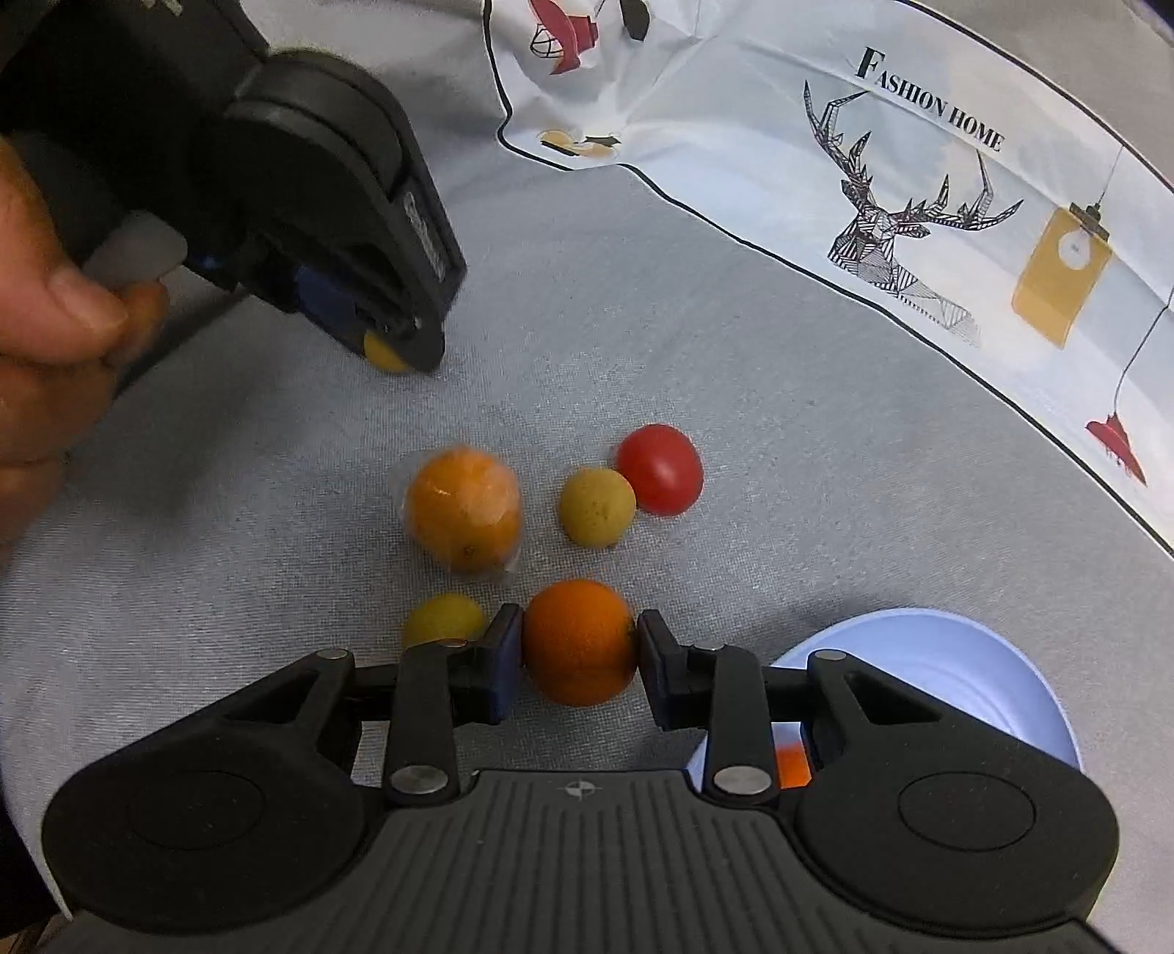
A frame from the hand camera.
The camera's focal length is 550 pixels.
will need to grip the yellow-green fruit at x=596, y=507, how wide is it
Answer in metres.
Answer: 0.027
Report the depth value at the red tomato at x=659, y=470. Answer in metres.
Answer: 0.196
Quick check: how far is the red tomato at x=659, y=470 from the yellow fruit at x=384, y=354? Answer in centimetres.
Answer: 11.5
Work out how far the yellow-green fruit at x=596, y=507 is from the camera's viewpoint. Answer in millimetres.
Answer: 185
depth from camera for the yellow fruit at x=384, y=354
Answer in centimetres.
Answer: 20.2
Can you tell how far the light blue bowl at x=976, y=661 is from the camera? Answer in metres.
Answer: 0.169
